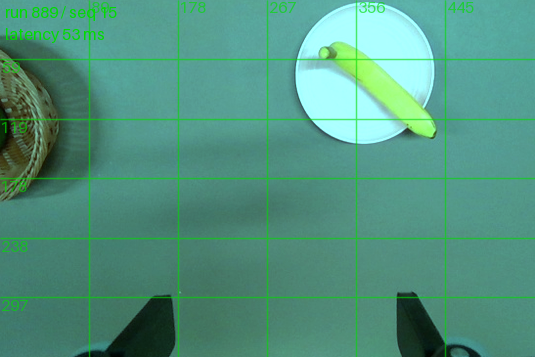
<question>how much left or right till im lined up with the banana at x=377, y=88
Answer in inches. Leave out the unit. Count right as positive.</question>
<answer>+4.2</answer>
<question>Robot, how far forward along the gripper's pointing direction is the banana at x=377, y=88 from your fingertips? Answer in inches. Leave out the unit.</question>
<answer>14.7</answer>
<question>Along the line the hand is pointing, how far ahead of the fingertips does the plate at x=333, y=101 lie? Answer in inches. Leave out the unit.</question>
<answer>16.2</answer>
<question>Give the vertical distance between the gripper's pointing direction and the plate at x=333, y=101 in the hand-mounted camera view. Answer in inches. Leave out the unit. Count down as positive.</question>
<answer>-4.0</answer>
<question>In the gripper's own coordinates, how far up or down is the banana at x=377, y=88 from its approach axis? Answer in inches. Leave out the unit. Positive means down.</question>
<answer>-4.7</answer>
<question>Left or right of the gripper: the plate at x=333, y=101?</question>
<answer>right</answer>
